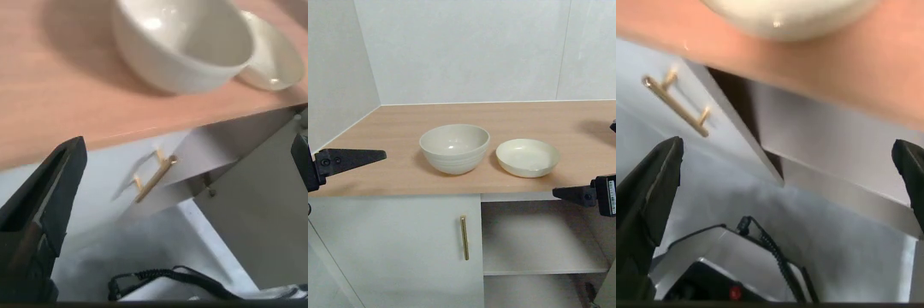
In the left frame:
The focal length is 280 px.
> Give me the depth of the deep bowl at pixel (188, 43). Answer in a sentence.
The deep bowl at pixel (188, 43) is at a depth of 33.7cm.
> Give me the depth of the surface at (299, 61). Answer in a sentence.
The surface at (299, 61) is at a depth of 38.9cm.
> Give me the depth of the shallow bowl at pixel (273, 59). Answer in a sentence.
The shallow bowl at pixel (273, 59) is at a depth of 41.8cm.
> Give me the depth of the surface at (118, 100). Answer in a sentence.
The surface at (118, 100) is at a depth of 26.2cm.
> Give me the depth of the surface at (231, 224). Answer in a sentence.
The surface at (231, 224) is at a depth of 91.0cm.
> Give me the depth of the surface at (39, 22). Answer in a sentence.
The surface at (39, 22) is at a depth of 28.2cm.
